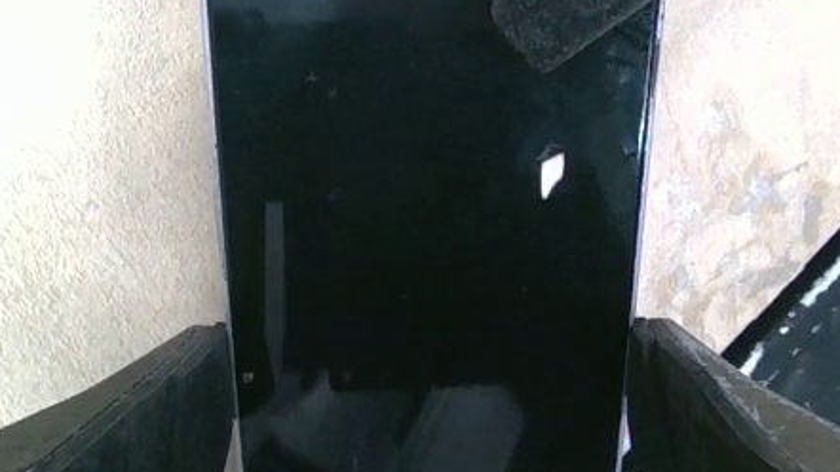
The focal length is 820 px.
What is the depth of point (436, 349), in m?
0.142
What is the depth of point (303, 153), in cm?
13.1
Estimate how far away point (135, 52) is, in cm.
15.0
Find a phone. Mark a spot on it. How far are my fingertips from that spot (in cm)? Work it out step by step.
Where the fingertips would meet: at (436, 340), depth ≈ 14.8 cm
Phone: at (436, 166), depth ≈ 13.3 cm
Ahead = object depth - fingertip depth = 13.3 - 14.8 = -1.5 cm
Right of the fingertips ≈ 0.1 cm
Down from the fingertips ≈ -3.1 cm
Distance = √(ahead² + right² + down²) = √((-1.5)² + 0.1² + (-3.1)²) = 3.4 cm
